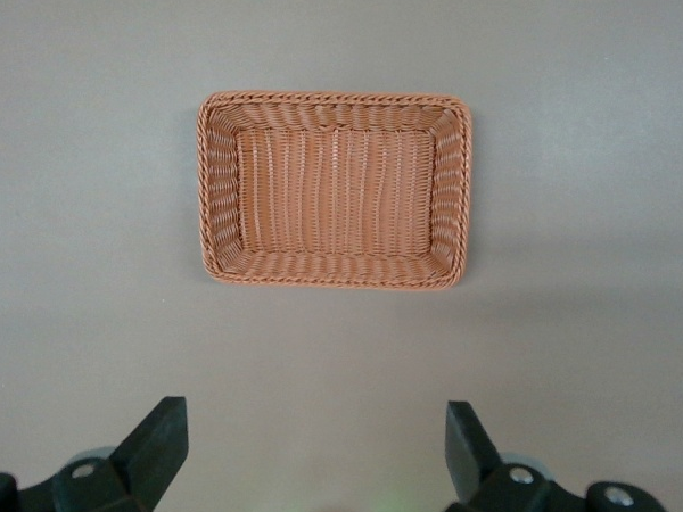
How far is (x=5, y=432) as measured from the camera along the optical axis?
2.288 ft

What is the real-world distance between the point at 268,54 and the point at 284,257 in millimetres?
278

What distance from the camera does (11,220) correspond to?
2.116 ft

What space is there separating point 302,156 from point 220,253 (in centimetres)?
17.3

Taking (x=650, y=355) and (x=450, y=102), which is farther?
(x=650, y=355)

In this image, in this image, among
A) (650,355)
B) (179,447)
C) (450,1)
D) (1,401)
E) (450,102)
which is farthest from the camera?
(1,401)

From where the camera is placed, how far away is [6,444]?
70.0 centimetres

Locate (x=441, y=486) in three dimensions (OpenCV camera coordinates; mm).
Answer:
(155, 360, 680)

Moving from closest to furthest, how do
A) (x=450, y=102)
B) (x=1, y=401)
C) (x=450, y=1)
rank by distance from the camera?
(x=450, y=102)
(x=450, y=1)
(x=1, y=401)

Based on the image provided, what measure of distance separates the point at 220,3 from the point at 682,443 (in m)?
0.919

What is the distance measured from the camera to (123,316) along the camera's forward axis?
0.662m

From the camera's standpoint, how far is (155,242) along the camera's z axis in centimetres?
64.3

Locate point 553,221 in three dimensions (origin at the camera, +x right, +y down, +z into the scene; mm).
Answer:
(299, -49, 616)

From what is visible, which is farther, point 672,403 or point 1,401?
point 1,401

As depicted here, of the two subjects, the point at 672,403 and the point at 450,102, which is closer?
the point at 450,102

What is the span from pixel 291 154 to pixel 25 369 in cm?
53.1

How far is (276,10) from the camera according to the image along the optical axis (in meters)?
0.588

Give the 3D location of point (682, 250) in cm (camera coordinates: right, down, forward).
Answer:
(48.2, -0.7, 61.4)

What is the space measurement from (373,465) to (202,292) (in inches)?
14.74

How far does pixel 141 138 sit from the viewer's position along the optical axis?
62.1cm

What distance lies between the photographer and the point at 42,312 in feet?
2.181

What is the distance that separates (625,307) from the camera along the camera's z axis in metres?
0.628

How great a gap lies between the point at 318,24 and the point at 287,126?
0.141 meters
